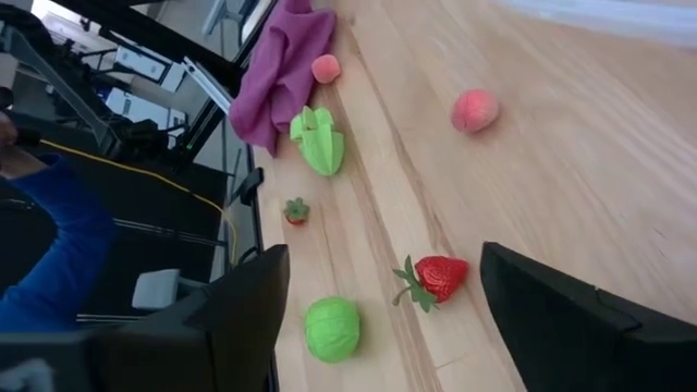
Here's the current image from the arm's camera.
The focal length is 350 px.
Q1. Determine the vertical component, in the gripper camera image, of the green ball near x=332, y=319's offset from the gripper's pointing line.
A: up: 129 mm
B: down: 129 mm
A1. B

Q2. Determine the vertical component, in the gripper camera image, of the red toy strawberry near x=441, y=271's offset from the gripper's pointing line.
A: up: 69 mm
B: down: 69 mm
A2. B

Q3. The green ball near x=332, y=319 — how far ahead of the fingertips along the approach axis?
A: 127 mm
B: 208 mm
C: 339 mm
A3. A

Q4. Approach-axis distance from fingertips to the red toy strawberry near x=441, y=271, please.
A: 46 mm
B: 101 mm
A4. B

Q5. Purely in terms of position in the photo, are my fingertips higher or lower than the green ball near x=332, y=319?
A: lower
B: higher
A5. B

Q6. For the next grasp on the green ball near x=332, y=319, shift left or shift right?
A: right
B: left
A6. B

